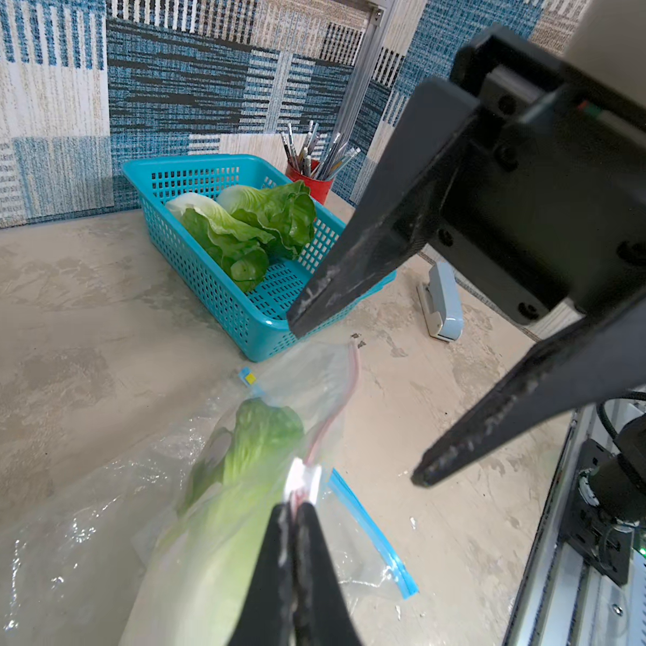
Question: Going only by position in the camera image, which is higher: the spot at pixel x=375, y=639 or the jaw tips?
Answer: The jaw tips are higher in the camera image.

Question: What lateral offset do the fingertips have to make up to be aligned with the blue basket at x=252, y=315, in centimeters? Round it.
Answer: The side offset from the fingertips to the blue basket at x=252, y=315 works out to 4 cm left.

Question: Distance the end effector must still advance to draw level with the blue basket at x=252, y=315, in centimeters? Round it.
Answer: Looking down the gripper's axis, the fingertips are behind the blue basket at x=252, y=315 by 28 cm.

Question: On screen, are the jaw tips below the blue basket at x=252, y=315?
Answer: Yes.

